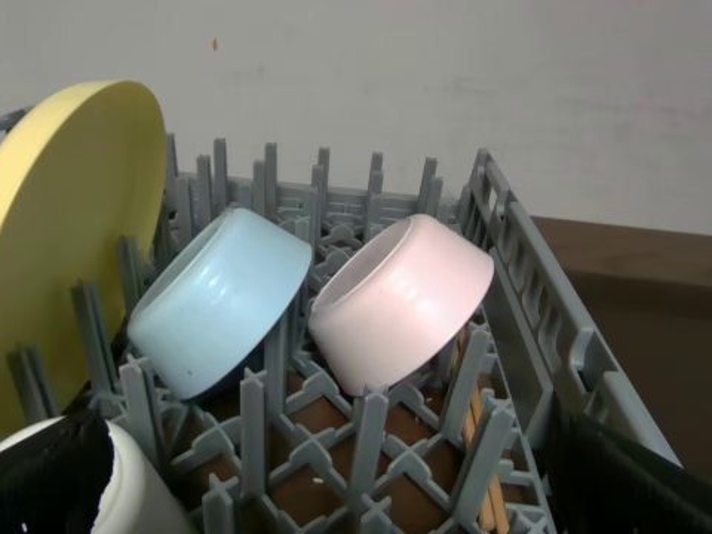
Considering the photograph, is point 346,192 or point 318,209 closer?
point 318,209

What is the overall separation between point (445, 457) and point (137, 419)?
0.171 metres

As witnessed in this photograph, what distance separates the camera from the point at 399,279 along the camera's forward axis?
24.4 cm

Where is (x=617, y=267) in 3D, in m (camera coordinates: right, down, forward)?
(0.272, 0.001, 0.520)

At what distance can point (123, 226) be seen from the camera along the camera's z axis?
28.3cm

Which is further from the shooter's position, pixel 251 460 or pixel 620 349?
pixel 620 349

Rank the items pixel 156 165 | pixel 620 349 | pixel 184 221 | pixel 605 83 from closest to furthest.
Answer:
pixel 156 165
pixel 620 349
pixel 184 221
pixel 605 83

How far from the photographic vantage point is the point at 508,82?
21.29 inches

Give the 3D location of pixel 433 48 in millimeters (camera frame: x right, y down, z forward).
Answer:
(84, -238, 528)

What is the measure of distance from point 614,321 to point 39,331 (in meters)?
0.427

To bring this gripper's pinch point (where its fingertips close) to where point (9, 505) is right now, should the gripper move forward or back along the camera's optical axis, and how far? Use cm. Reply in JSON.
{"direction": "back", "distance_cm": 3.2}

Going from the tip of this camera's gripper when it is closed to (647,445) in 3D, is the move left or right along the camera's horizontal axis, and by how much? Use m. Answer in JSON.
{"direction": "right", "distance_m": 0.118}

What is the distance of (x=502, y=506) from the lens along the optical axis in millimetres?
242

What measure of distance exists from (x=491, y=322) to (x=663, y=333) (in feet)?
0.530

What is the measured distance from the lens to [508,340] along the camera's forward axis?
337 mm

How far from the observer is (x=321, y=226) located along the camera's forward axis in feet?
1.661

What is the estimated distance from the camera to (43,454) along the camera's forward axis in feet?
0.233

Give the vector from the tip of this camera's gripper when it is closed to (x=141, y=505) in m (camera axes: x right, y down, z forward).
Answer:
(-0.060, 0.041, 0.050)

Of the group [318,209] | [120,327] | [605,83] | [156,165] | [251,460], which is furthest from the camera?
[605,83]

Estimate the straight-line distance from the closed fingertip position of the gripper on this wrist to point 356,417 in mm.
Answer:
193

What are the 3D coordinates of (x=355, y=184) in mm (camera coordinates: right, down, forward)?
(-2, -103, 605)

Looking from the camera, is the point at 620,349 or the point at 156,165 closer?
the point at 156,165

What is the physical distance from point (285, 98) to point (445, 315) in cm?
41.0

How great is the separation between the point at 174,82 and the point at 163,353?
0.432 m

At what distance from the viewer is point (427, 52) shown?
531mm

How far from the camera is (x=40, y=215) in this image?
18.1cm

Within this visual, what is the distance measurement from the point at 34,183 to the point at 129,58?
464 millimetres
